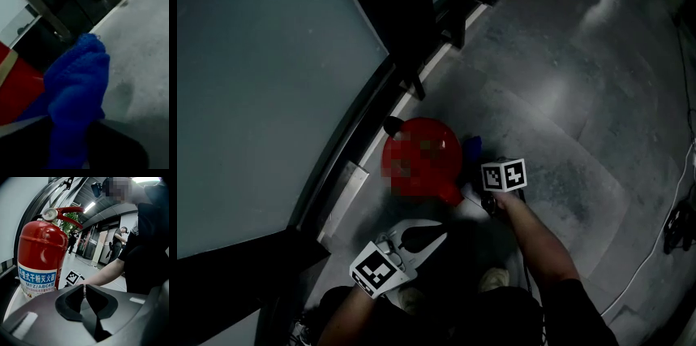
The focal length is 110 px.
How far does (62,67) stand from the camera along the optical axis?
0.099 meters

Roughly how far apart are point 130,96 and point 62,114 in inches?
4.90

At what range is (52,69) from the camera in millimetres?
102

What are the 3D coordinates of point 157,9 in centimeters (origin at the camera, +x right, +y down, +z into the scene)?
(20.7, -19.0, 22.9)

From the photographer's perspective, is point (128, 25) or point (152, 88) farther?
point (128, 25)

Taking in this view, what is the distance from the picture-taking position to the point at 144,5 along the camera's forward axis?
0.272 m

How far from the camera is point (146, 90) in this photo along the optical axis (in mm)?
163

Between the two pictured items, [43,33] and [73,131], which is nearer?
[73,131]

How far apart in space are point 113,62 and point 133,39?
0.074 meters

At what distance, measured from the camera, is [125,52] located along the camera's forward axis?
0.751 ft

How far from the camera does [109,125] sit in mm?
79

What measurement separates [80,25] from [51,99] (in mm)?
352

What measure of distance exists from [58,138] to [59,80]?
52 mm

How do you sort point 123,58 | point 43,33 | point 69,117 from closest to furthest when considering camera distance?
point 69,117
point 123,58
point 43,33

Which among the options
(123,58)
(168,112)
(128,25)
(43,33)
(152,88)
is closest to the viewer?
(168,112)

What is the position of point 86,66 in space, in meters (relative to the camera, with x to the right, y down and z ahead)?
(0.001, -0.016, 0.094)

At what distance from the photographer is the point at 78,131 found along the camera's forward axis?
0.306 feet

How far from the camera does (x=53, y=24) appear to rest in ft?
0.806

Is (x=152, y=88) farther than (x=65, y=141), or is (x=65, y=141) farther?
(x=152, y=88)

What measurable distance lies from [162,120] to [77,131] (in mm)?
112

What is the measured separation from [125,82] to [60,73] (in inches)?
5.29

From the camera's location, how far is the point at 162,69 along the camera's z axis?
6.31 inches

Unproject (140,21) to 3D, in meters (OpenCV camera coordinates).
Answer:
(0.155, -0.161, 0.249)
